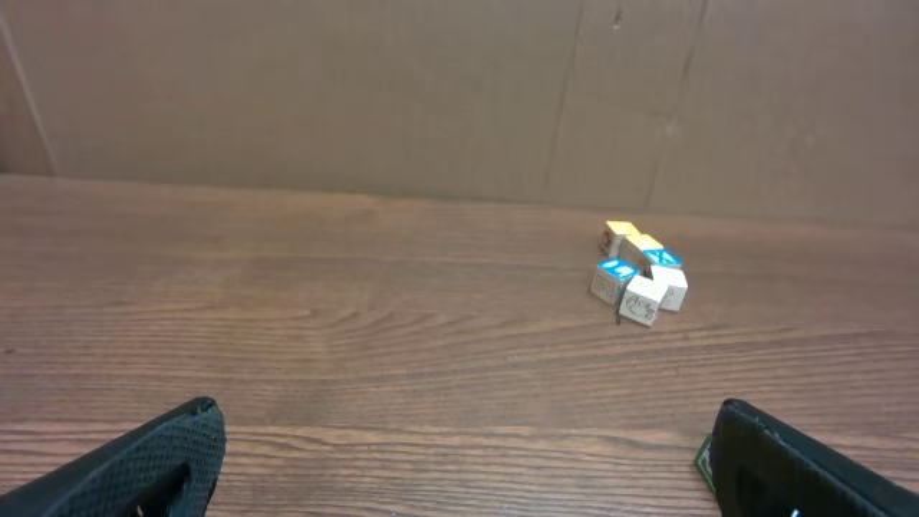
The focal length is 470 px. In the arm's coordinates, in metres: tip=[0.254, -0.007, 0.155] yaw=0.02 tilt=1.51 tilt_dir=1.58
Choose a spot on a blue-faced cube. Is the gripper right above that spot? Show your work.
Blue-faced cube: at (618, 272)
Spot straight below the gripper: below the picture
Error right in the picture ≈ 0.158 m
Error up in the picture ≈ 0.301 m
Picture right, in the arm's axes = (cos(yaw), sin(yaw)) = (cos(0.02), sin(0.02)) = (1.000, 0.020)
Picture up, in the arm's axes = (-sin(yaw), cos(yaw)) = (-0.020, 1.000)
Move = error right × picture right + error up × picture up = 0.158 × (1.000, 0.020) + 0.301 × (-0.020, 1.000) = (0.152, 0.304) m
New position = tip + move = (0.254, -0.007) + (0.152, 0.304) = (0.406, 0.297) m
Length of the move = √(0.152² + 0.304²) = 0.340 m
Lined up (within 0.02 m)? 0.340 ≥ 0.02, so no
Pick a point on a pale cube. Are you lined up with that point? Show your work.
Pale cube: at (646, 292)
Spot straight below the gripper: below the picture
Error right in the picture ≈ 0.174 m
Error up in the picture ≈ 0.271 m
Picture right, in the arm's axes = (cos(yaw), sin(yaw)) = (cos(0.02), sin(0.02)) = (1.000, 0.020)
Picture up, in the arm's axes = (-sin(yaw), cos(yaw)) = (-0.020, 1.000)
Move = error right × picture right + error up × picture up = 0.174 × (1.000, 0.020) + 0.271 × (-0.020, 1.000) = (0.169, 0.274) m
New position = tip + move = (0.254, -0.007) + (0.169, 0.274) = (0.423, 0.267) m
Length of the move = √(0.169² + 0.274²) = 0.322 m
Lined up (within 0.02 m)? 0.322 ≥ 0.02, so no
